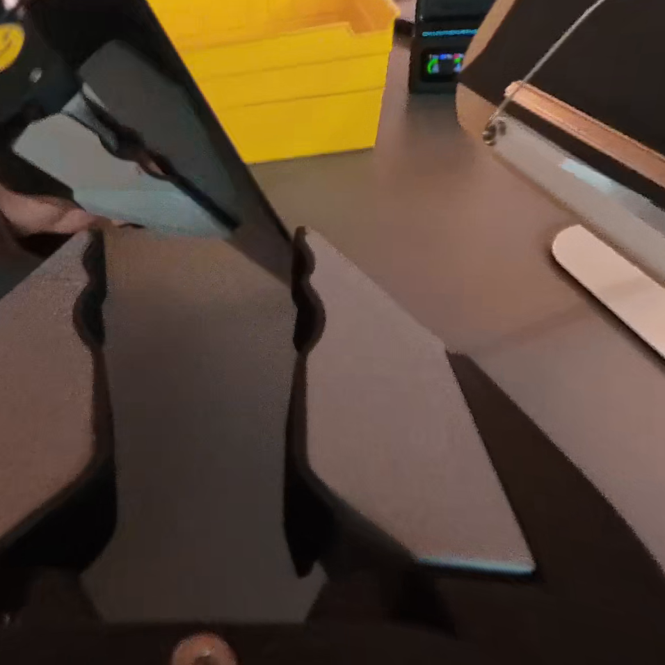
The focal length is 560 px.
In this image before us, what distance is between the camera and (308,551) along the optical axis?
80 mm

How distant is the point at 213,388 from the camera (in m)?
0.285

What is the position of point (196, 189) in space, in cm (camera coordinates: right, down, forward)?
(-5.0, -5.2, 19.1)

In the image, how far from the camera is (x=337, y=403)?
86 mm

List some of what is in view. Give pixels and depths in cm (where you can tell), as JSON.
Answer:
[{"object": "grey table", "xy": [437, 267], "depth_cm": 35.4}, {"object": "yellow bin", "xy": [285, 50], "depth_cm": 37.8}, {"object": "sheet", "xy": [111, 21]}]

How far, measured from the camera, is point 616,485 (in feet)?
0.847

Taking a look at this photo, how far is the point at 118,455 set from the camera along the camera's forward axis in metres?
0.255

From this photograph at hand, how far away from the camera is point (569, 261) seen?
0.350 m

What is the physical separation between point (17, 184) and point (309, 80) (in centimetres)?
26.0

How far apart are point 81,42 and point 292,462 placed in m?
0.212

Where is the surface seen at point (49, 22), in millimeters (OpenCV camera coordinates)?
(-119, -131, 205)

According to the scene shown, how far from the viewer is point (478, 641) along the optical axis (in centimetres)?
6.4

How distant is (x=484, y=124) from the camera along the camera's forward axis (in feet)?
0.995
